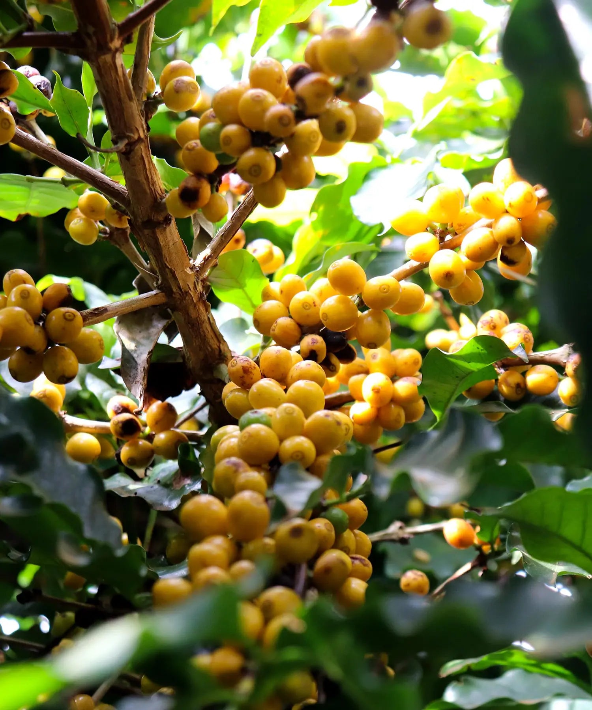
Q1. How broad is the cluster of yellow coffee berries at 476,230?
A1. 6.4 cm

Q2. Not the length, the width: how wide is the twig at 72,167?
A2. 0.6 cm

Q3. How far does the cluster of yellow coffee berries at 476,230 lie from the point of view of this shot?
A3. 44.5 cm

